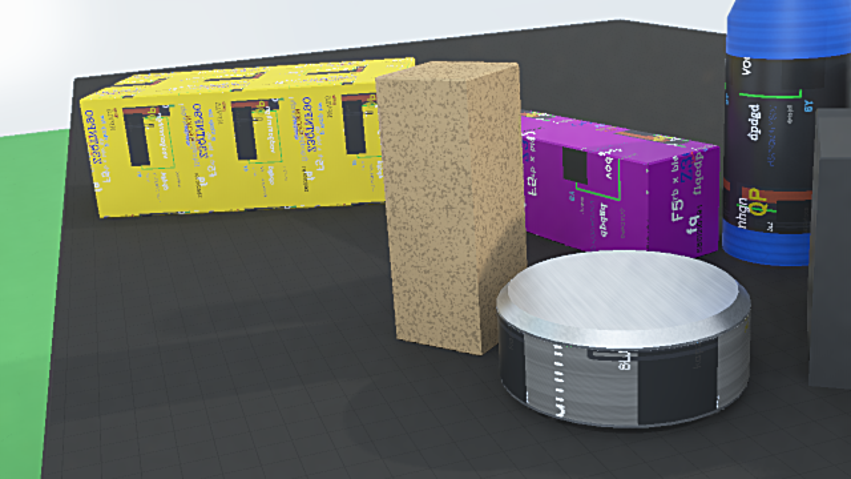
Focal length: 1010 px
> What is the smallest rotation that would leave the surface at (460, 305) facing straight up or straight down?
roughly 90°
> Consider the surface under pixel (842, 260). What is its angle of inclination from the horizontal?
roughly 90°
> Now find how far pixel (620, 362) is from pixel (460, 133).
roughly 10.1 centimetres
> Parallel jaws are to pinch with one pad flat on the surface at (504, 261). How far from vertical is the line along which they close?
roughly 90°
